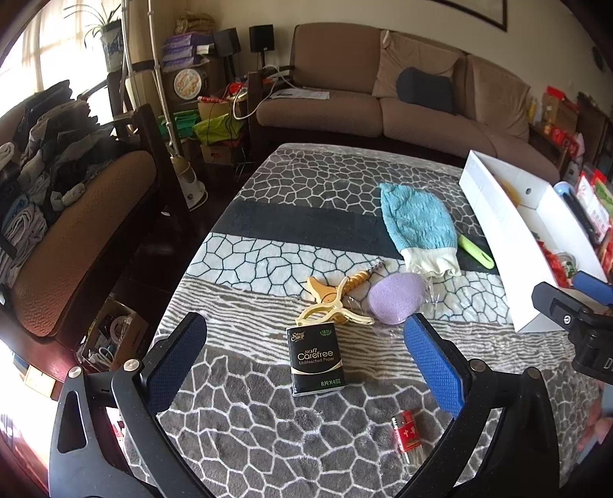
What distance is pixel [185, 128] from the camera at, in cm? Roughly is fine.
Approximately 123 centimetres.
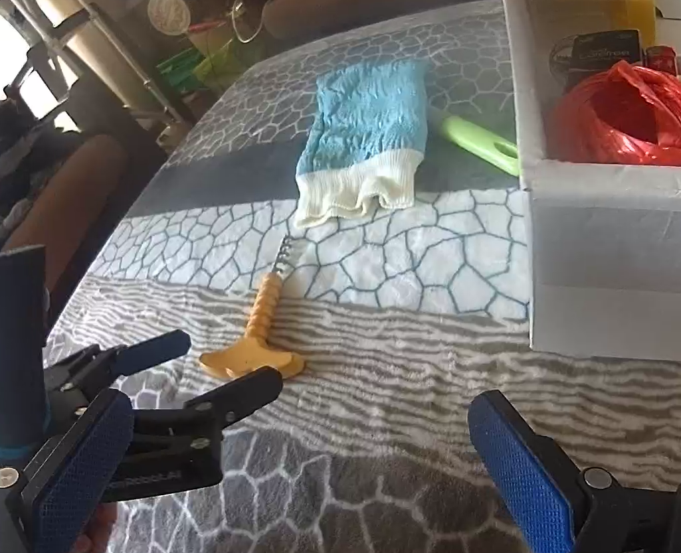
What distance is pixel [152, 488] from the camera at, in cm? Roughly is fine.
Approximately 13 centimetres.
